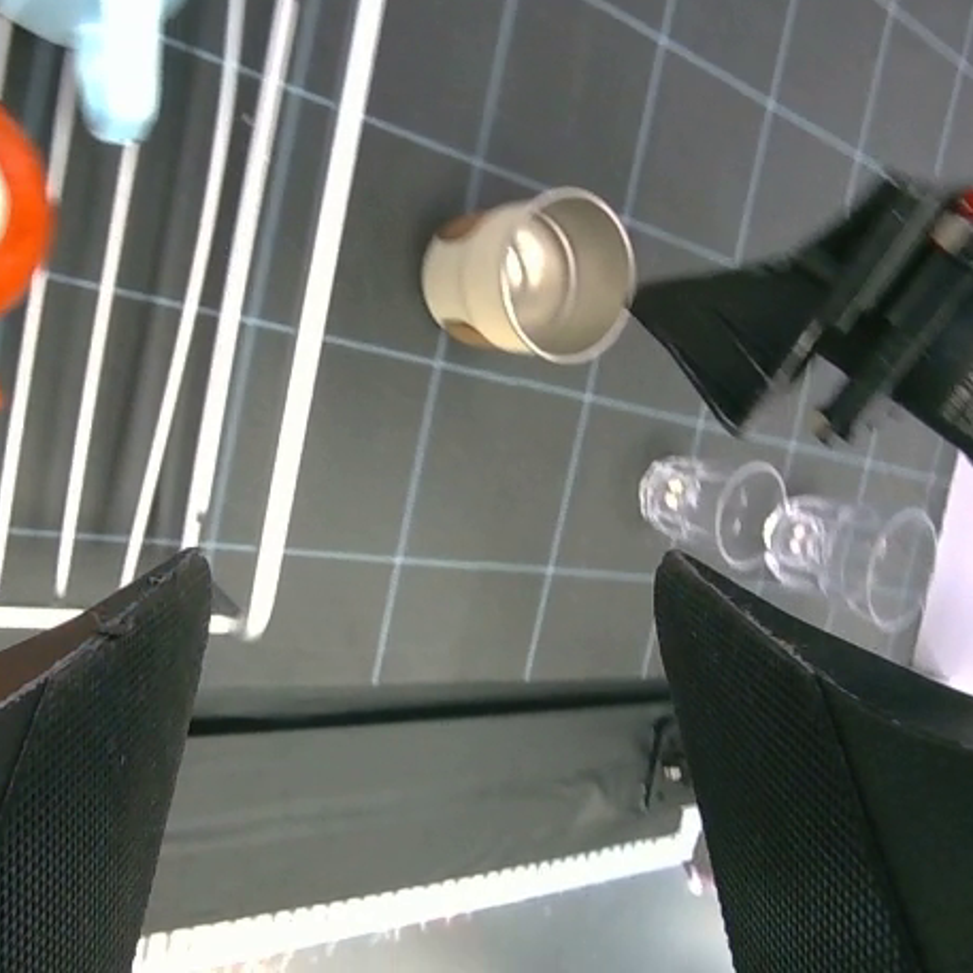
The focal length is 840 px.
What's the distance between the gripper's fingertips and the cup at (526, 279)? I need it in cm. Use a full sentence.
Right now, the cup at (526, 279) is 32.0 centimeters from the gripper tips.
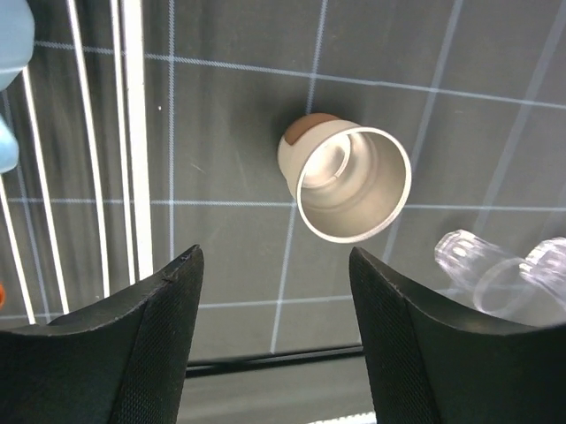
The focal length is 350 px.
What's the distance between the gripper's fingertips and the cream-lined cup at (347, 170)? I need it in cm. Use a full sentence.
Right now, the cream-lined cup at (347, 170) is 16.2 centimeters from the gripper tips.
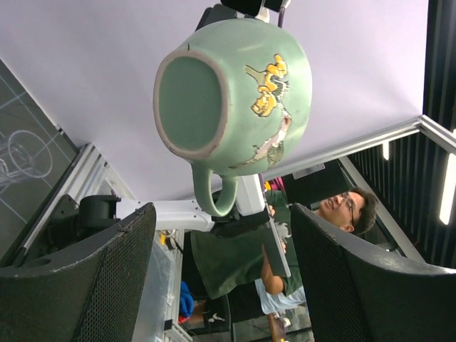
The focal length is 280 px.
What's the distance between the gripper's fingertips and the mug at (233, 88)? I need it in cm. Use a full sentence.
Right now, the mug at (233, 88) is 6.1 centimeters from the gripper tips.
